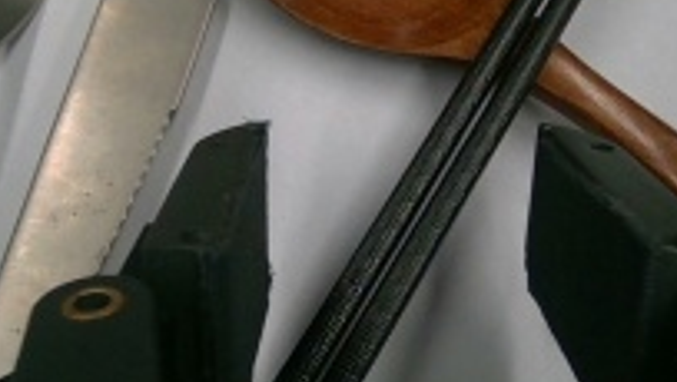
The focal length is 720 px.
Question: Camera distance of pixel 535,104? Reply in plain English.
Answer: Roughly 13.4 cm.

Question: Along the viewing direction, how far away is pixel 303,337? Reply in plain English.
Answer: Roughly 11.6 cm from the viewpoint.

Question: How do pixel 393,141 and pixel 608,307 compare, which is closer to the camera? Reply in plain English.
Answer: Pixel 608,307 is closest.

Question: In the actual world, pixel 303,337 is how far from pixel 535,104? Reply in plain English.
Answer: Around 6.0 cm, point to point.

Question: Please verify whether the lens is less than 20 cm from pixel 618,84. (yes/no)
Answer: Yes.

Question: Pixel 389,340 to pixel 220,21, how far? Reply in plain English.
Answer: Straight line: 6.9 cm.

